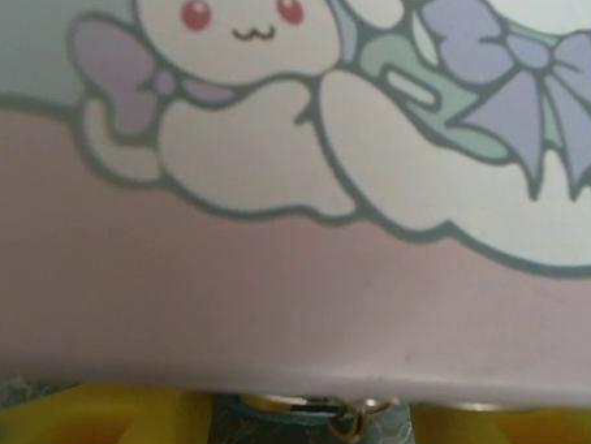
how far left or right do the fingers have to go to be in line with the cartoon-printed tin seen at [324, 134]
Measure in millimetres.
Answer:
right: 1
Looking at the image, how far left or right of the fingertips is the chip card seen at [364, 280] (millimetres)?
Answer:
chip card not found
